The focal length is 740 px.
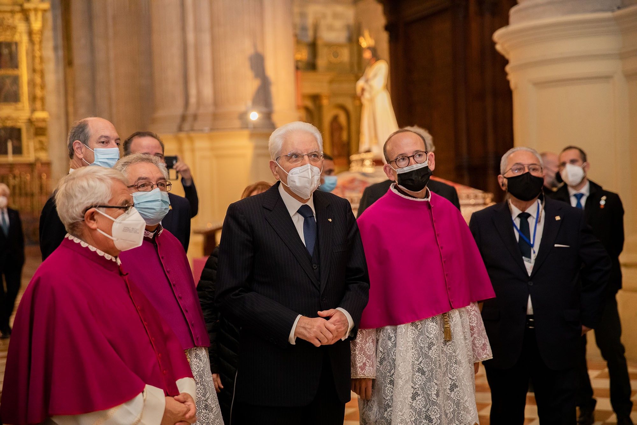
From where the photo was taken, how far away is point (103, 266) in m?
2.48

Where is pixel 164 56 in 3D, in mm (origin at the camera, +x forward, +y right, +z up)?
(10688, -2232, 2262)

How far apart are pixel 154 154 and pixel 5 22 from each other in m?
17.1

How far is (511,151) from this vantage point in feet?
13.0

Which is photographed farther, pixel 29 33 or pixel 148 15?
pixel 29 33

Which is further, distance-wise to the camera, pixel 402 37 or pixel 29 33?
pixel 29 33

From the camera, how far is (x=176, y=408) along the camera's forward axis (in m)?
2.48

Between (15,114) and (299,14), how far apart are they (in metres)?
7.72

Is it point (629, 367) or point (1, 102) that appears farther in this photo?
point (1, 102)

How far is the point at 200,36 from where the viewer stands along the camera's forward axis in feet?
34.0

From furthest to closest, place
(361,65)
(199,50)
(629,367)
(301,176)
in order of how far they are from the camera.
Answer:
(361,65) → (199,50) → (629,367) → (301,176)

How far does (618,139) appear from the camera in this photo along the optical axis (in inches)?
239

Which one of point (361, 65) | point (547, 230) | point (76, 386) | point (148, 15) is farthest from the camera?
point (361, 65)

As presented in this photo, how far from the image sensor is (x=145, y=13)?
1232cm

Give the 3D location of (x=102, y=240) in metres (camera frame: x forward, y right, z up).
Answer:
(2.47, -0.73, -0.09)

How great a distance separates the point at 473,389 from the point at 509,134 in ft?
32.3

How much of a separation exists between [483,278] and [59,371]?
6.64 feet

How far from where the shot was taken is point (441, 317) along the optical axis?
3338 mm

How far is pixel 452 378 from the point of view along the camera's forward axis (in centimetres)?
328

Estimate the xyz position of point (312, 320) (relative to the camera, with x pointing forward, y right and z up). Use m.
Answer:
(2.80, -0.02, -0.41)

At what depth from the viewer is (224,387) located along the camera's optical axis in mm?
3180

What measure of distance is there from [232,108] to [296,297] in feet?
24.6

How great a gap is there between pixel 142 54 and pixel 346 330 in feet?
34.8
